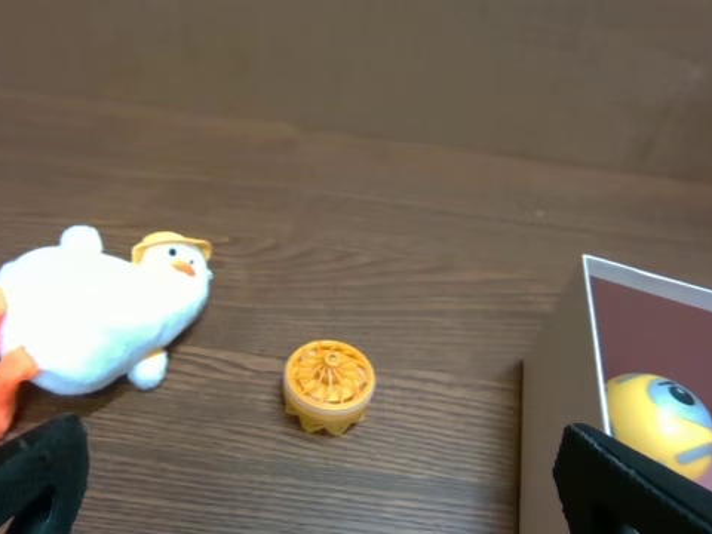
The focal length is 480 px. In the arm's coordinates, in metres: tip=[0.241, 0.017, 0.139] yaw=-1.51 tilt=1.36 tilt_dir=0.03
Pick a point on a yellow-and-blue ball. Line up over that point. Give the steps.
Yellow-and-blue ball: at (660, 420)
Where the gripper would land: below the image
Error right in the image: about 0.181 m
Error up in the image: about 0.085 m
Image right, in the arm's axes = (cos(yaw), sin(yaw)) = (cos(-1.51), sin(-1.51)) = (0.061, -0.998)
Image up, in the arm's axes = (-sin(yaw), cos(yaw)) = (0.998, 0.061)
Move = error right * image right + error up * image up = 0.181 * (0.061, -0.998) + 0.085 * (0.998, 0.061) = (0.096, -0.175) m
New position = tip + move = (0.241, 0.017) + (0.096, -0.175) = (0.337, -0.158) m
Length of the move = sqrt(0.096^2 + (-0.175)^2) = 0.200 m
Lined up before the move (within 0.02 m)? 0.200 >= 0.02, so no
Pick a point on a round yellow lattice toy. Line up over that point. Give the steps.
Round yellow lattice toy: at (328, 373)
Where the gripper would land: below the image
Error right in the image: about 0.020 m
Error up in the image: about 0.123 m
Image right, in the arm's axes = (cos(yaw), sin(yaw)) = (cos(-1.51), sin(-1.51)) = (0.061, -0.998)
Image up, in the arm's axes = (-sin(yaw), cos(yaw)) = (0.998, 0.061)
Move = error right * image right + error up * image up = 0.020 * (0.061, -0.998) + 0.123 * (0.998, 0.061) = (0.124, -0.012) m
New position = tip + move = (0.241, 0.017) + (0.124, -0.012) = (0.365, 0.005) m
Length of the move = sqrt(0.124^2 + (-0.012)^2) = 0.125 m
Lined up before the move (within 0.02 m)? 0.125 >= 0.02, so no
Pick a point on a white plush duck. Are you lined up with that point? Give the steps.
White plush duck: at (80, 313)
Where the gripper would land: below the image
Error right in the image: about -0.108 m
Error up in the image: about 0.116 m
Image right, in the arm's axes = (cos(yaw), sin(yaw)) = (cos(-1.51), sin(-1.51)) = (0.061, -0.998)
Image up, in the arm's axes = (-sin(yaw), cos(yaw)) = (0.998, 0.061)
Move = error right * image right + error up * image up = -0.108 * (0.061, -0.998) + 0.116 * (0.998, 0.061) = (0.109, 0.115) m
New position = tip + move = (0.241, 0.017) + (0.109, 0.115) = (0.350, 0.132) m
Length of the move = sqrt(0.109^2 + 0.115^2) = 0.158 m
Lined up (within 0.02 m)? 0.158 >= 0.02, so no
